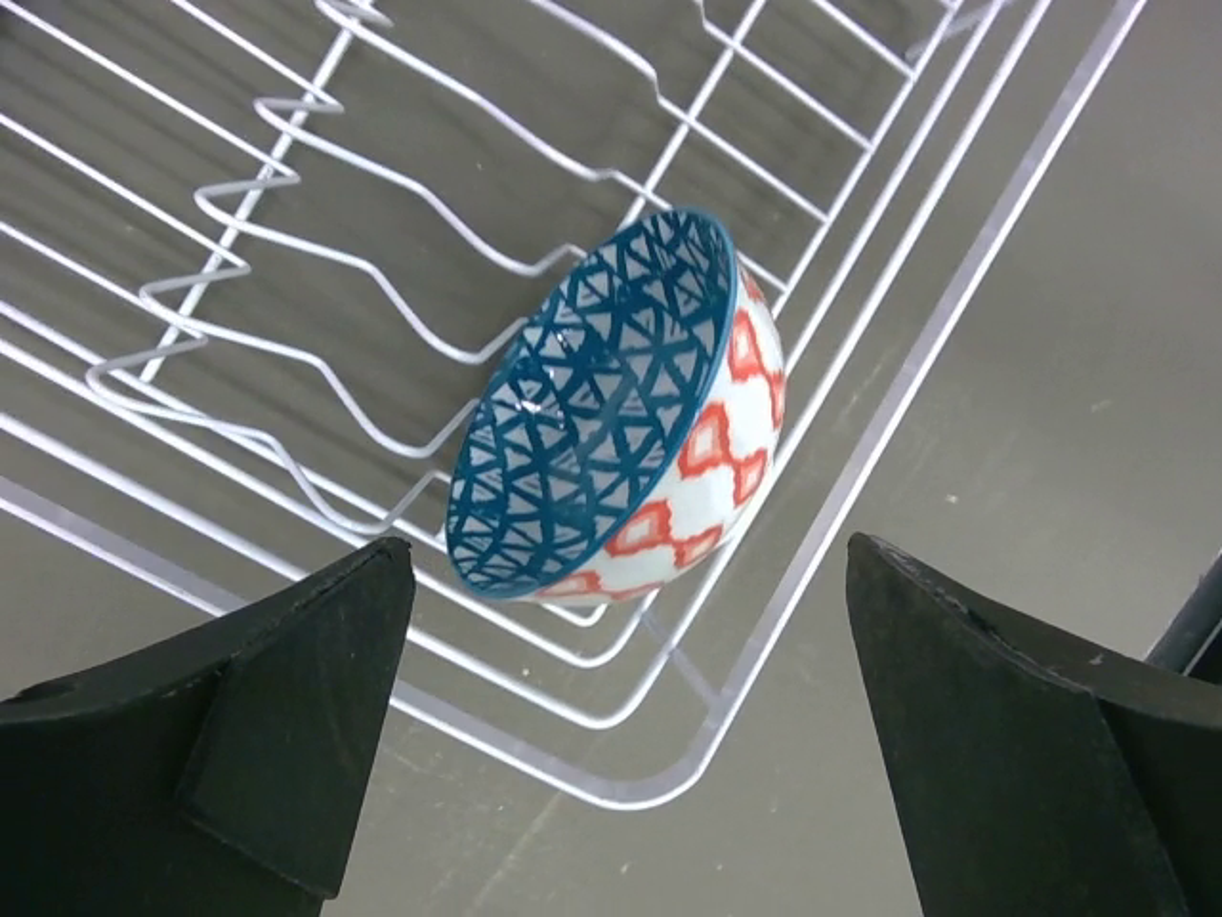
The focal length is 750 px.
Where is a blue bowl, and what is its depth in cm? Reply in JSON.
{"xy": [583, 419], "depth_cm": 23.8}
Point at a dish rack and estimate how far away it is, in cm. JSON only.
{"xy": [919, 81], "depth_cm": 29.0}
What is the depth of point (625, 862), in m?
0.302
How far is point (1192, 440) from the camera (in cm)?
32.5
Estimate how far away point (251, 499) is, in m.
0.266
